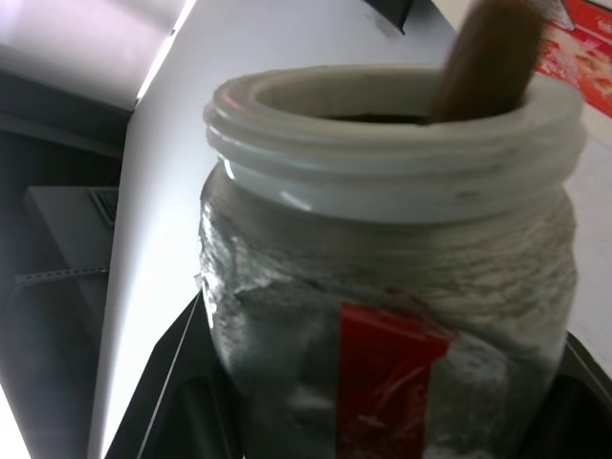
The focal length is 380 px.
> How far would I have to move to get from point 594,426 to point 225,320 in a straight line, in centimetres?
Just about 6.0cm.
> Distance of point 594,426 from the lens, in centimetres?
Its depth is about 5.7cm.
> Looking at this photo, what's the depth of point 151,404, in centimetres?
That's 5.8cm.
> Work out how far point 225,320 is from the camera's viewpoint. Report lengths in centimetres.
Depth: 6.2cm.
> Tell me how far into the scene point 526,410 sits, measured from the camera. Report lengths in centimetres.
The camera is 6.2cm from point 526,410.
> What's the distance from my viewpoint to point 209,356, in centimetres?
6.2cm.
